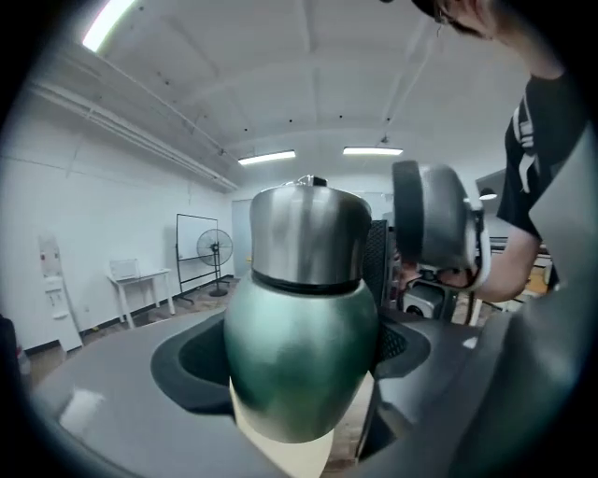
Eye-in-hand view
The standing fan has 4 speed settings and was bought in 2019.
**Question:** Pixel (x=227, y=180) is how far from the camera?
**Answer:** 3.22 m

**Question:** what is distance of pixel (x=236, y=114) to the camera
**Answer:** 2.13 m

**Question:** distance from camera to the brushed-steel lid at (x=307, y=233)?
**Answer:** 0.07 m

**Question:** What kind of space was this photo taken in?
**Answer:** It was taken in a white-walled indoor room with long ceiling lights.

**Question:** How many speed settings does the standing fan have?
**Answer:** The standing fan has 4 speed settings.

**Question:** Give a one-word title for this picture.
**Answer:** Workshop

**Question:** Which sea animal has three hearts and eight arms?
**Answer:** An octopus

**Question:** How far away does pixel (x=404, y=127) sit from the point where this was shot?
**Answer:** 2.22 m

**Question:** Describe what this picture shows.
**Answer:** A wide-angle view shows a green and silver metallic container up close in a white room, with a person at the right and a standing fan in the background.

